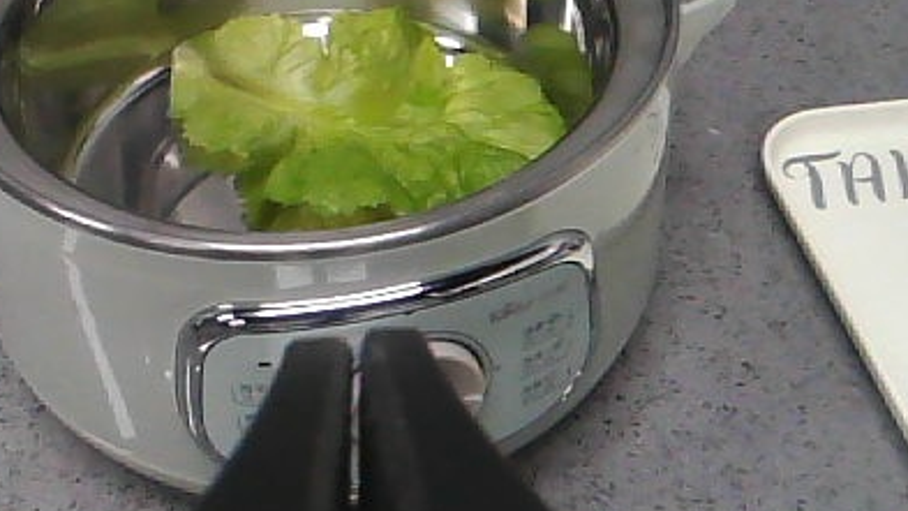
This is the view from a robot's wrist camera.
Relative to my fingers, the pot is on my left.
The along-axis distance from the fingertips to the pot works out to 159mm.
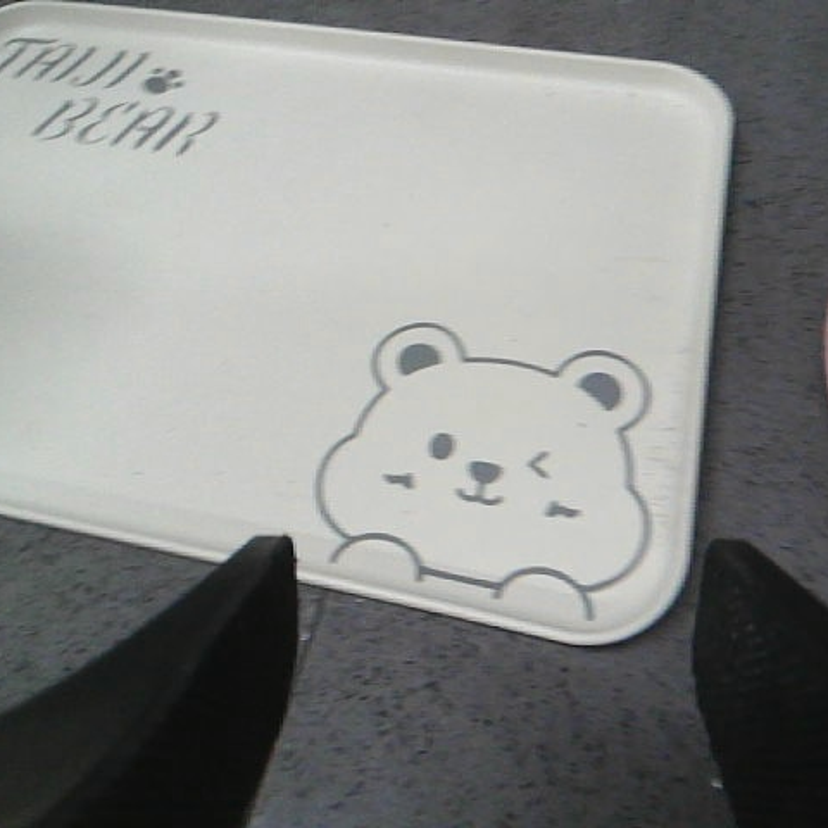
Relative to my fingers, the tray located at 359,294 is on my left.
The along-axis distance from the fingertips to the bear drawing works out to 167mm.
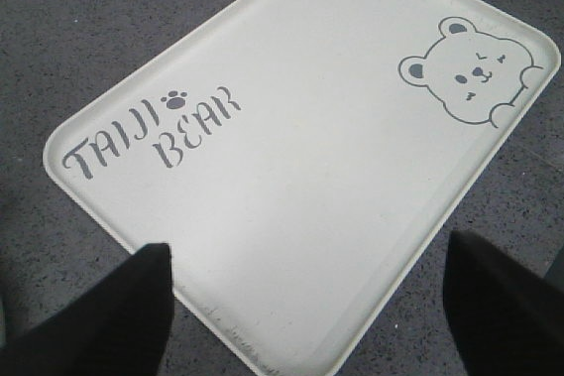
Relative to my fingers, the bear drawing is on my right.
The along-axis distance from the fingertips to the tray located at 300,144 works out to 259mm.
